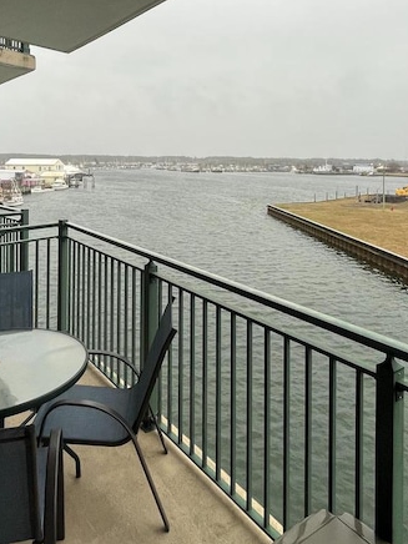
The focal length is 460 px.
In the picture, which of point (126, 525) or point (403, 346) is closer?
point (403, 346)

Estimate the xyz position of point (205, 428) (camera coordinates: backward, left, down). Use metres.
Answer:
(-2.51, 0.00, 0.73)

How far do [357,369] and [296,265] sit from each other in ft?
61.1

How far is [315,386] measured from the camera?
8.74 m

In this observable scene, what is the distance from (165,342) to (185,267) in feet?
1.59

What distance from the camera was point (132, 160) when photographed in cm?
2134

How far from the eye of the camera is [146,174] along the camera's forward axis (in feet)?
110

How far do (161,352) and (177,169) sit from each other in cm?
2162

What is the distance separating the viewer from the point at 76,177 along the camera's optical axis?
19.9 metres

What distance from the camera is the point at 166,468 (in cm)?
262

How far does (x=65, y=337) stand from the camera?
8.32ft

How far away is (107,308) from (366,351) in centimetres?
1030

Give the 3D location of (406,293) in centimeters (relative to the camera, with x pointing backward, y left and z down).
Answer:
(-1863, -791, 61)

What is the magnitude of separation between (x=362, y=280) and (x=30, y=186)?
45.1ft

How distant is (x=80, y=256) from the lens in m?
3.63

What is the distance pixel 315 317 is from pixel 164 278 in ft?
3.87

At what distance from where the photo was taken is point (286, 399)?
2125mm

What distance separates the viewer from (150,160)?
72.1 feet

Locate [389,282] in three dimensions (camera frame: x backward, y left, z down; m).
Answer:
(-19.61, -7.70, 0.19)
